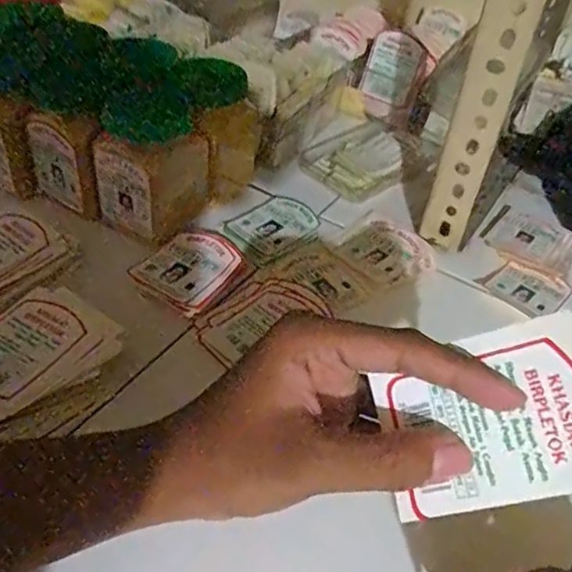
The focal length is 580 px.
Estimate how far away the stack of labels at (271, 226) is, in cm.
47.9
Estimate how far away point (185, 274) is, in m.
0.420
